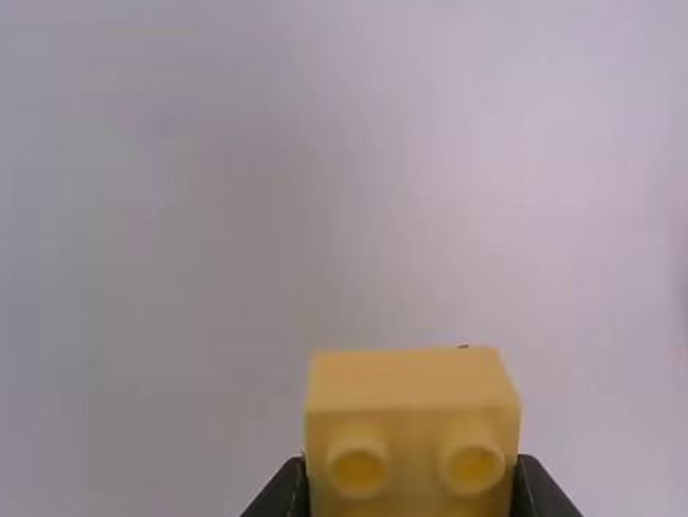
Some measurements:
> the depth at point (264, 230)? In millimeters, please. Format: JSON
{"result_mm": 163}
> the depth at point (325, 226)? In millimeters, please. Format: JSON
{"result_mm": 161}
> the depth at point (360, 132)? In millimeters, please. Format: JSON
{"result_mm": 156}
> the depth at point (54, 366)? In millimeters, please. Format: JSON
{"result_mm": 174}
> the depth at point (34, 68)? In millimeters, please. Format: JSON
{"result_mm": 158}
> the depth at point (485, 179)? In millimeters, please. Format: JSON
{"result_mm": 156}
